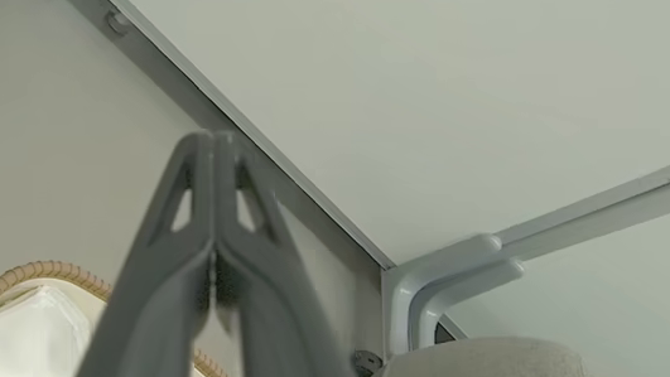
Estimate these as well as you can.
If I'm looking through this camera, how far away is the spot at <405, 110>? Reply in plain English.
The z-distance from the camera to the spot at <405, 110> is 86.4 cm.
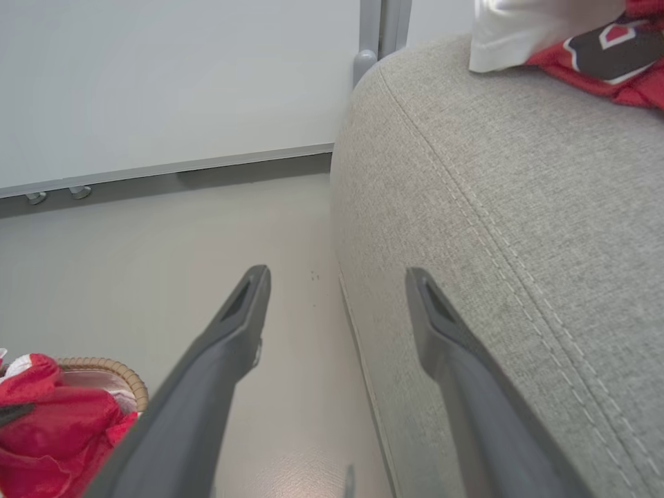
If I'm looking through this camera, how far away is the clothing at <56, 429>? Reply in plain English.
The z-distance from the camera to the clothing at <56, 429> is 25.2 cm.
